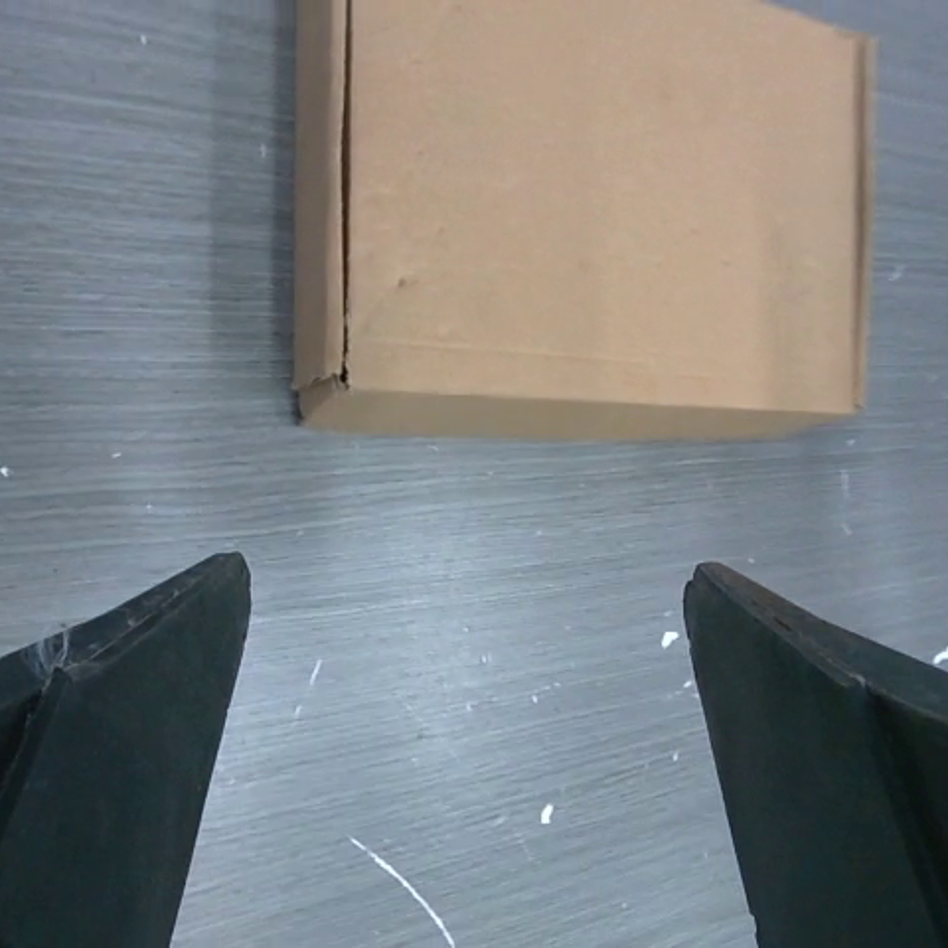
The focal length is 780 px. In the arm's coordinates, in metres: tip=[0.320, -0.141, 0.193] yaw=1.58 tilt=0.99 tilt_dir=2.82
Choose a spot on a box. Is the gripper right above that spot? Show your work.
Box: pixel (581, 216)
Spot straight below the gripper: (264, 529)
Gap right in the picture ≈ 0.104 m
Gap up in the picture ≈ 0.123 m
Picture right, in the arm's axes = (cos(yaw), sin(yaw)) = (cos(1.58), sin(1.58)) = (-0.009, 1.000)
Picture up, in the arm's axes = (-sin(yaw), cos(yaw)) = (-1.000, -0.009)
Move = gap right × picture right + gap up × picture up = 0.104 × (-0.009, 1.000) + 0.123 × (-1.000, -0.009) = (-0.124, 0.103) m
Goal = tip + move = (0.320, -0.141) + (-0.124, 0.103) = (0.196, -0.038) m
Length of the move = √((-0.124)² + 0.103²) = 0.161 m
Lined up (within 0.02 m)? 0.161 ≥ 0.02, so no
